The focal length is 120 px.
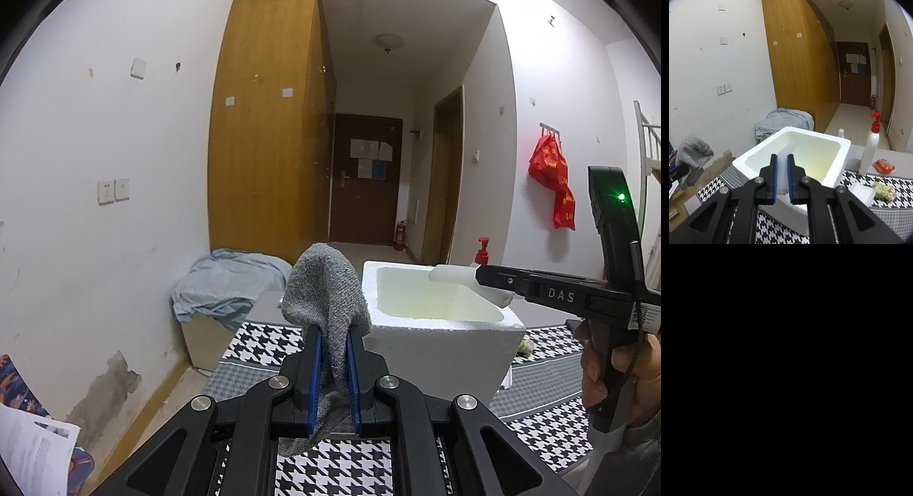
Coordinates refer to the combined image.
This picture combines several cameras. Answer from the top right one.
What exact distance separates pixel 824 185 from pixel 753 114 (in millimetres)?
1300

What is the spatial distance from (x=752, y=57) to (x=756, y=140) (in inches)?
41.24

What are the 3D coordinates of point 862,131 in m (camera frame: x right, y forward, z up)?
(1.378, 1.907, -0.160)

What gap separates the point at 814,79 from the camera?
1.33 meters

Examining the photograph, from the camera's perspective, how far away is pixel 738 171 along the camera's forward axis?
0.574ft

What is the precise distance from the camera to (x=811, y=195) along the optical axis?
6.1 centimetres

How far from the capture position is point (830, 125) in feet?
7.39

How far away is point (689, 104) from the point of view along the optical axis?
0.67 metres

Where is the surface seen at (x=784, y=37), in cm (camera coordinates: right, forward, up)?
(-6.0, 117.6, 107.7)

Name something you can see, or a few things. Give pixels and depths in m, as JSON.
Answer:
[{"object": "grey sock", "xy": [693, 156], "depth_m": 0.134}]

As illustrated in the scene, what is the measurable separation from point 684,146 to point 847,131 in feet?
7.31

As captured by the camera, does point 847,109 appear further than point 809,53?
Yes

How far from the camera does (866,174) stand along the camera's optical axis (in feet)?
0.96

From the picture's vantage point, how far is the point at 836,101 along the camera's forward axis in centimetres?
277.9

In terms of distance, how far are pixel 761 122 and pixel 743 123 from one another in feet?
0.83

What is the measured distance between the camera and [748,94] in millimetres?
1215

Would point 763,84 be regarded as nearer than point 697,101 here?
No

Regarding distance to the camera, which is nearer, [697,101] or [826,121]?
[697,101]
